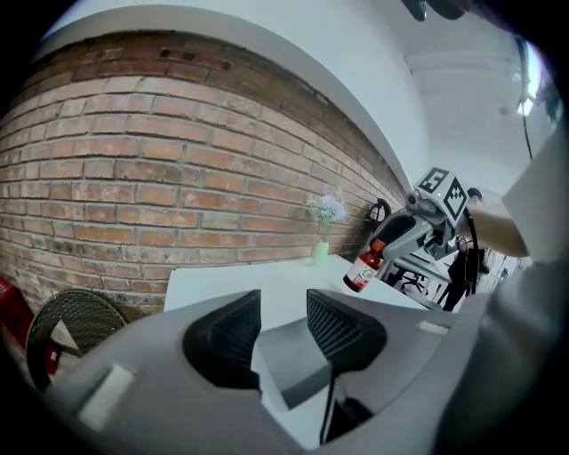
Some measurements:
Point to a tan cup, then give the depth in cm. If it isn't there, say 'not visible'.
not visible

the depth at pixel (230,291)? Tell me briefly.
Roughly 33.0 cm from the viewpoint.

